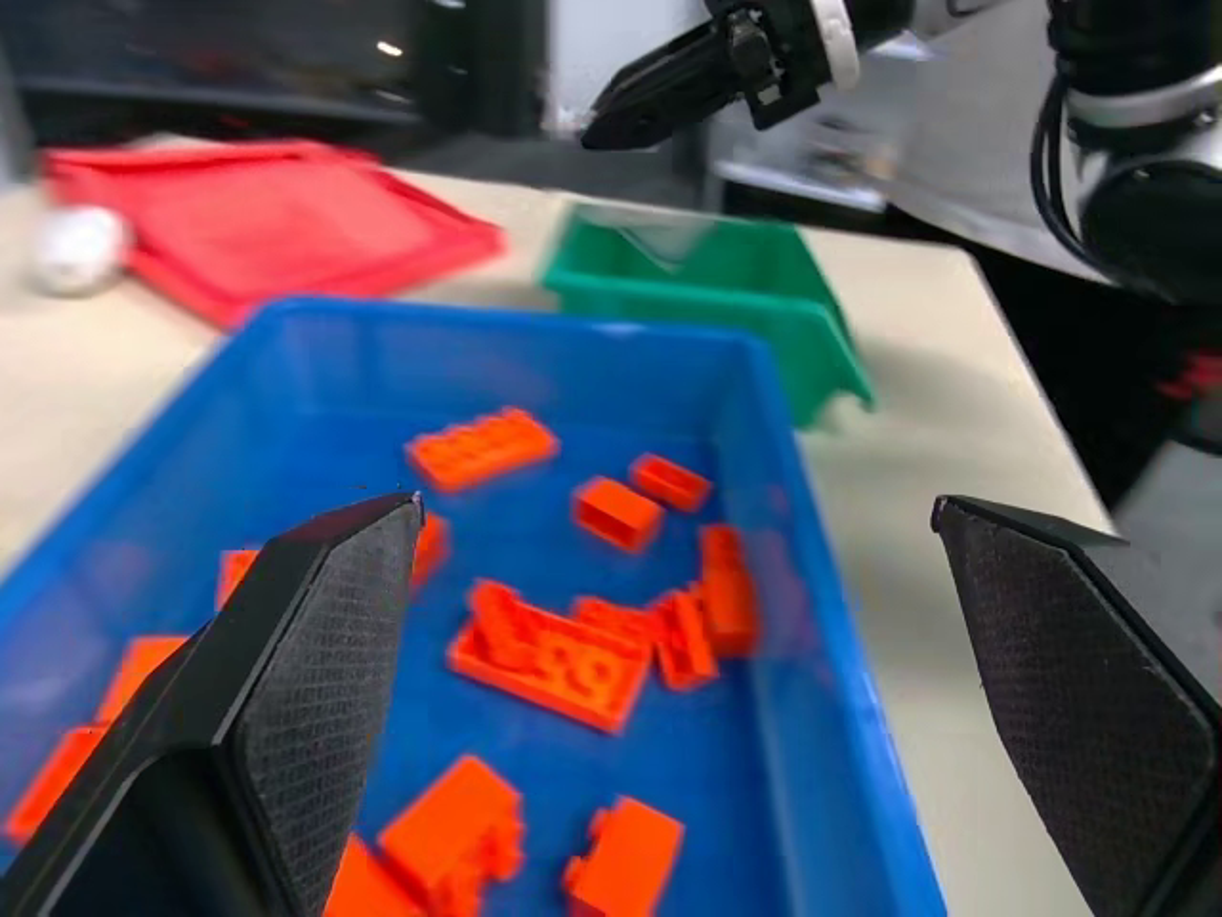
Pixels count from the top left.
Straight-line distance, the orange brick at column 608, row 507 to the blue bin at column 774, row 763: 0.12 meters.
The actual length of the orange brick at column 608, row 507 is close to 0.04 meters.
